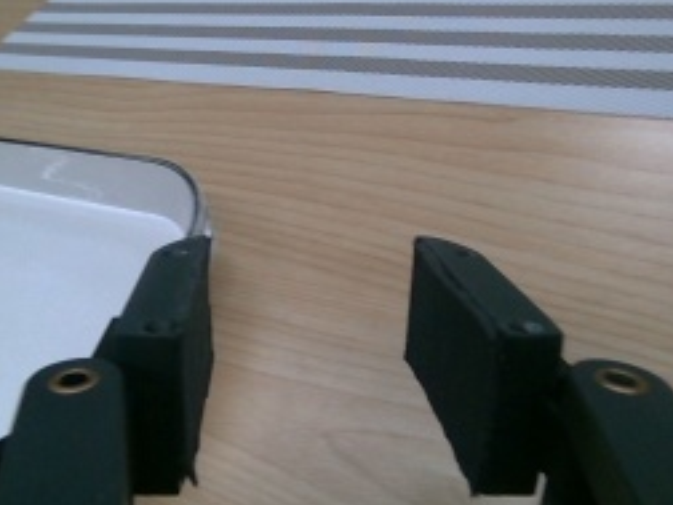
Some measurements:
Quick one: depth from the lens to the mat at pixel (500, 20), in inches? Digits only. 10
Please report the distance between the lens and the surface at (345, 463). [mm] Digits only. 139
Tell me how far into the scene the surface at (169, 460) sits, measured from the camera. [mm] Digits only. 74
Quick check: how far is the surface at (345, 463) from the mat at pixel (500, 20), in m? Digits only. 0.20
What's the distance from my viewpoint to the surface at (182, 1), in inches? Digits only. 12
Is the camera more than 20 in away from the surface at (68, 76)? no
